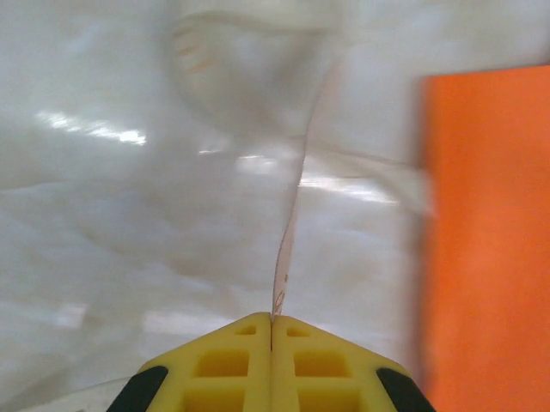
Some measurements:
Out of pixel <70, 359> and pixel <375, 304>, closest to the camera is pixel <70, 359>.
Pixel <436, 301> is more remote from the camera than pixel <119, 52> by seventy-three millimetres.
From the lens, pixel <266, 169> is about one hundred sixty-two millimetres away.
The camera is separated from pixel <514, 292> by two hundred nineteen millimetres.
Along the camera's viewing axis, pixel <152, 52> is one hundred thirty-six millimetres out.
